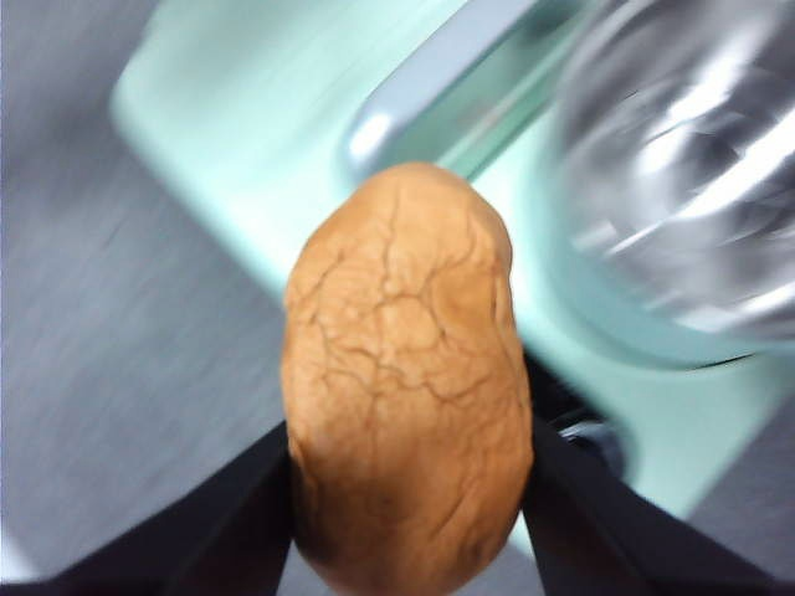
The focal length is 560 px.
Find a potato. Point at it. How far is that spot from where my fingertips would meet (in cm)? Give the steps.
Where the fingertips would meet: at (411, 430), depth ≈ 12.3 cm
Potato: at (404, 374), depth ≈ 9.7 cm
Ahead = object depth − fingertip depth = 9.7 − 12.3 = -2.6 cm
Right of the fingertips ≈ -0.2 cm
Down from the fingertips ≈ -1.6 cm
Distance = √(ahead² + right² + down²) = √((-2.6)² + (-0.2)² + (-1.6)²) = 3.1 cm
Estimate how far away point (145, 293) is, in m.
0.351
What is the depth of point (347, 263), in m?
0.104
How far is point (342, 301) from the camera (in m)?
0.102
